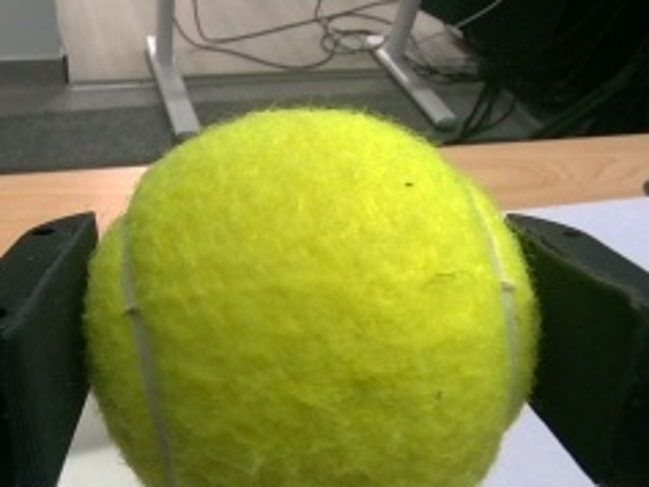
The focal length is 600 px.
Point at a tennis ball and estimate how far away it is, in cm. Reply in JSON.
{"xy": [310, 324], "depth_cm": 7.4}
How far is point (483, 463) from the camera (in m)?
0.09
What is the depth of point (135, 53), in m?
1.89
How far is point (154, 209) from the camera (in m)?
0.09
